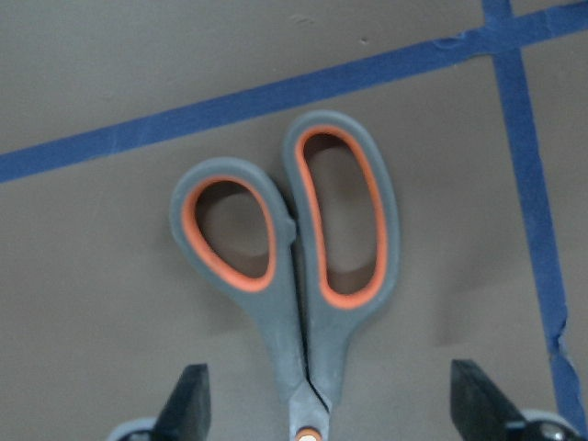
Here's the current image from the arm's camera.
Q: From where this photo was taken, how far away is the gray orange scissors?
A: 15.6 centimeters
